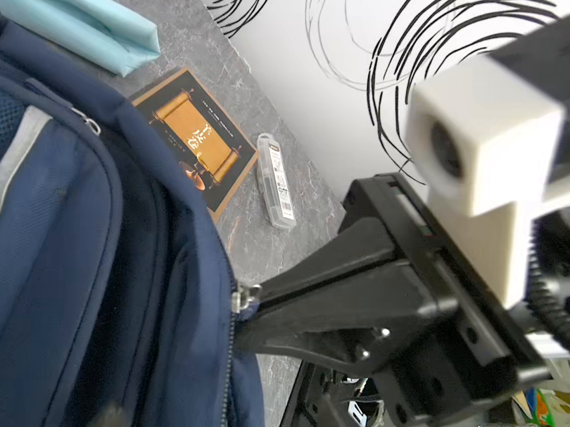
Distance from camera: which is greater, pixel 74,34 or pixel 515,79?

The more distant is pixel 74,34.

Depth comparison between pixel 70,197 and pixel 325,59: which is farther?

Pixel 325,59, I'd say.

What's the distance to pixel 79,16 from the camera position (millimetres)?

Estimated at 296 millimetres.

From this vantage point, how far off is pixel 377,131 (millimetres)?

About 630 millimetres from the camera.

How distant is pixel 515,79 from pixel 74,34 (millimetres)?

351 millimetres or so.

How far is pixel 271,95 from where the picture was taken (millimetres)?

Roughly 653 millimetres.

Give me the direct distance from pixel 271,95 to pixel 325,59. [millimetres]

Somewhere around 114 millimetres.

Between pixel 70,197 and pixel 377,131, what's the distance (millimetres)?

The distance is about 568 millimetres.

